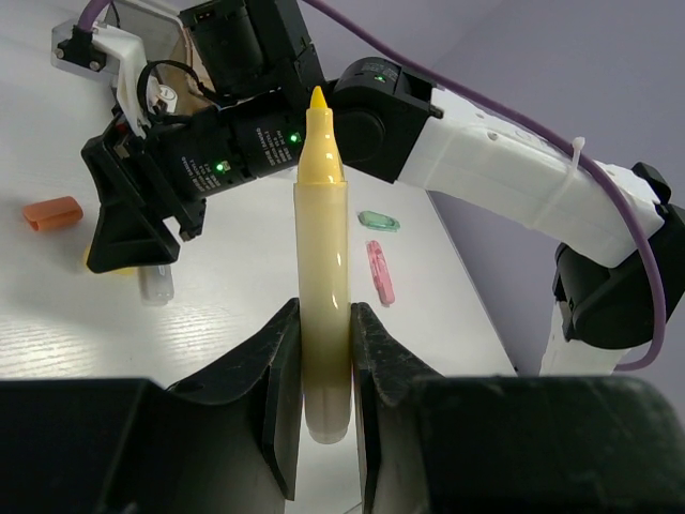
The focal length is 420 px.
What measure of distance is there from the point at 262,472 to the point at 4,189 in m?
0.40

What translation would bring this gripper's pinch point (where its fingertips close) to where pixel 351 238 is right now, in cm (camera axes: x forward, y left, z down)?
(49.3, -1.5, -5.4)

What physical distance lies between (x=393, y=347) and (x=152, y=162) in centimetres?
25.1

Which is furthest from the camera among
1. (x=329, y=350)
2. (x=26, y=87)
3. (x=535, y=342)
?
(x=535, y=342)

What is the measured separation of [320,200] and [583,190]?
0.800 feet

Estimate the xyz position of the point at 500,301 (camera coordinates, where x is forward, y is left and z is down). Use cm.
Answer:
(88.4, -32.8, 8.1)

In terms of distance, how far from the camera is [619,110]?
73.7 cm

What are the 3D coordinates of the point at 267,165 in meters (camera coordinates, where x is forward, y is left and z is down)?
(0.307, 0.058, -0.071)

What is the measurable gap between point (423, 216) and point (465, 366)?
315 millimetres

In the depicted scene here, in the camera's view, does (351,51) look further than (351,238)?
Yes

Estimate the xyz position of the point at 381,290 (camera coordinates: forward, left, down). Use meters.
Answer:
(0.622, -0.053, 0.041)

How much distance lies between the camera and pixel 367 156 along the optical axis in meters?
0.27

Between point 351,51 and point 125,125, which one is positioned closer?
point 125,125

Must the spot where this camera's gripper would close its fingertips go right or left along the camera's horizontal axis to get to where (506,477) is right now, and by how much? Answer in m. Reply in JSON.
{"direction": "right", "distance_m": 0.017}

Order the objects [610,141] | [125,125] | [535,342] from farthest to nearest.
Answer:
[535,342] → [610,141] → [125,125]

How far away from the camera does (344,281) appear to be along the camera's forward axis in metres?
0.12

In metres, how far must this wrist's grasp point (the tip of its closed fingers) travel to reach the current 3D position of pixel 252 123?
0.19

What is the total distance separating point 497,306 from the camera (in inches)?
34.92

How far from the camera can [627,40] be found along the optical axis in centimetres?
72.7

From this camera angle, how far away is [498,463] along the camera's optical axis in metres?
0.03

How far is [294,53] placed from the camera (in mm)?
267

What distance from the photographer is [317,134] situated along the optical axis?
0.370 feet

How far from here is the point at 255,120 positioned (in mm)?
290

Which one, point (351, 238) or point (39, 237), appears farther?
point (351, 238)

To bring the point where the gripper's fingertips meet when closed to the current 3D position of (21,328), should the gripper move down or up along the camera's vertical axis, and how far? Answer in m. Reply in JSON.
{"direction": "down", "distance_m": 0.032}

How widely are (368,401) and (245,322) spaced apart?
42.1 cm

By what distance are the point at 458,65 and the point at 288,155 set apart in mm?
797
